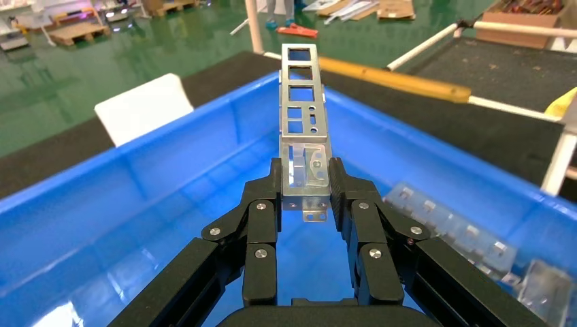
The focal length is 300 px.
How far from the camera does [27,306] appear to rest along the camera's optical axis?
23.0cm

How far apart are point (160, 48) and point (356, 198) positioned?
4447 mm

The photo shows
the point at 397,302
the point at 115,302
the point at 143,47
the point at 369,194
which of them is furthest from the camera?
the point at 143,47

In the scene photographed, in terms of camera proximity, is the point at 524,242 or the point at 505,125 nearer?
the point at 524,242

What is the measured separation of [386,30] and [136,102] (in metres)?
4.07

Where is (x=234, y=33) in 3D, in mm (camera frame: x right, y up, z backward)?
(-791, 1938, -4264)

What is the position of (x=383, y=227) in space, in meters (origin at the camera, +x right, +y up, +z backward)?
(0.037, -0.024, -0.117)

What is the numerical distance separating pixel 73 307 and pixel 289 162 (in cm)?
21.2

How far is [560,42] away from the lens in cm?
114.4

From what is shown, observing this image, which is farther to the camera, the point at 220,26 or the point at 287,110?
the point at 220,26

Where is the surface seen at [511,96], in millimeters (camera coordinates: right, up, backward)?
(684, 218, -902)

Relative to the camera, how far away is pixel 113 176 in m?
0.26

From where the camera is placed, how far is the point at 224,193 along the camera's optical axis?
1.018 feet

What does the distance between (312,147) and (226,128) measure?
17.7 centimetres

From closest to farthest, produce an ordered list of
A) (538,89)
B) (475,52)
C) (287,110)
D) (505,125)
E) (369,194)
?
(369,194) → (287,110) → (505,125) → (538,89) → (475,52)

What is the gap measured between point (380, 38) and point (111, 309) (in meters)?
4.01

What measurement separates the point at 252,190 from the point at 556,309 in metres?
0.25

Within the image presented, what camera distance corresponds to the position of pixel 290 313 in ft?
0.23

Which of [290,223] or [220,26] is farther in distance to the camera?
[220,26]

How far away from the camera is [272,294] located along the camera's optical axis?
81 mm

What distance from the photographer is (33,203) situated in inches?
8.83

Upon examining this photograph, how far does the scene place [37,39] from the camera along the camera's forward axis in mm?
4042

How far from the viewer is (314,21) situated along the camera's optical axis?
4070 millimetres
